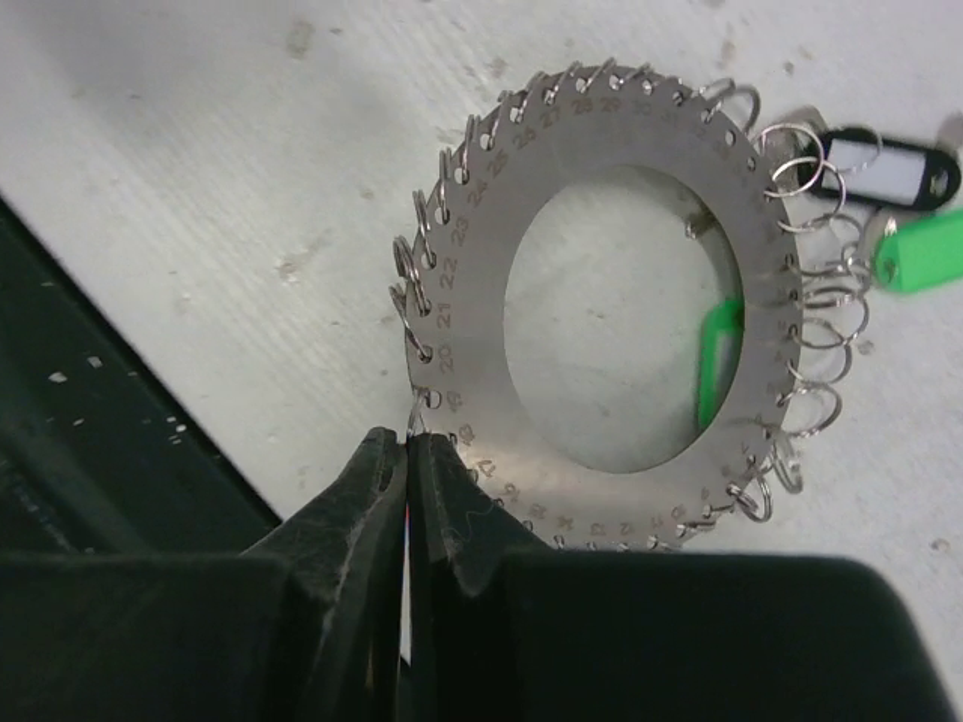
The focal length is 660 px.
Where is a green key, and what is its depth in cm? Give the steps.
Location: (953, 244)
Endpoints: (940, 215), (958, 277)
Apparent size = sqrt((958 - 940)^2 + (277 - 215)^2) = 65 px
Real size: about 2.1 cm
Distance = focal length * real size / apparent size = 660 * 2.1 / 65 = 21.3 cm
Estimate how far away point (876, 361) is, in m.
0.217
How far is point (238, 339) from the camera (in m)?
0.220
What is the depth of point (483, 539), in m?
0.082
